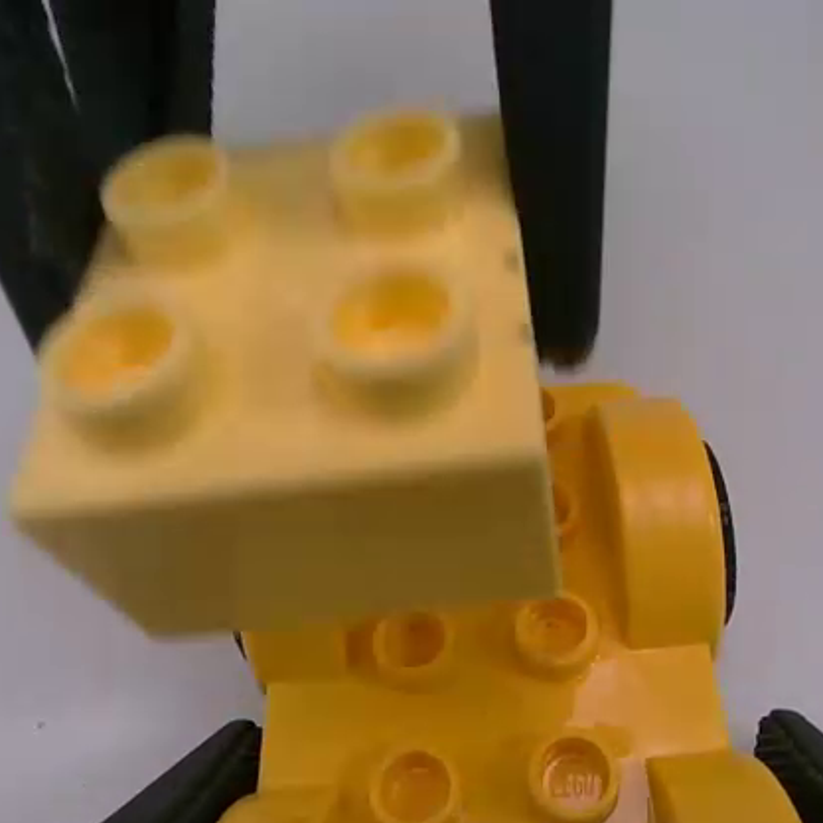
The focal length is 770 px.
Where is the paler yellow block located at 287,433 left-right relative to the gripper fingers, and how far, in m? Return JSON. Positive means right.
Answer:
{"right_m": -0.014}
